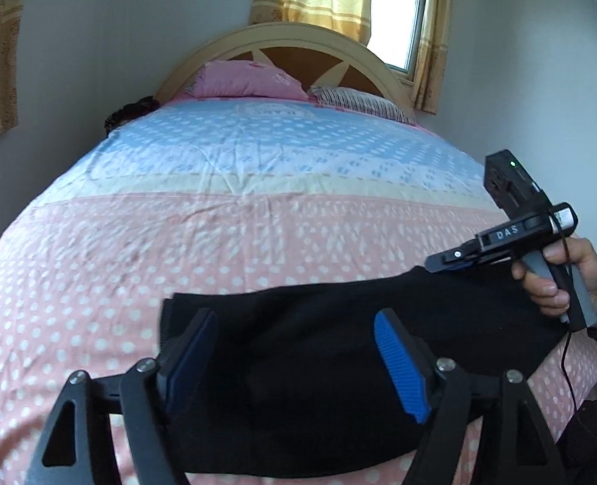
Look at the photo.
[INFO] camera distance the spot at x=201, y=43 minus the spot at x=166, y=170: 0.87 m
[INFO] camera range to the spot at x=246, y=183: 0.38 m
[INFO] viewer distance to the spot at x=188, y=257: 0.24 m
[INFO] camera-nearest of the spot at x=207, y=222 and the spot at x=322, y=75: The spot at x=207, y=222
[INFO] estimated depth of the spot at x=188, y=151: 0.47 m
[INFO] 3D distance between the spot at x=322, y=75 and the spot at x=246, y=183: 1.59 m
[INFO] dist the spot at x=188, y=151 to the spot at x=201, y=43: 1.45 m
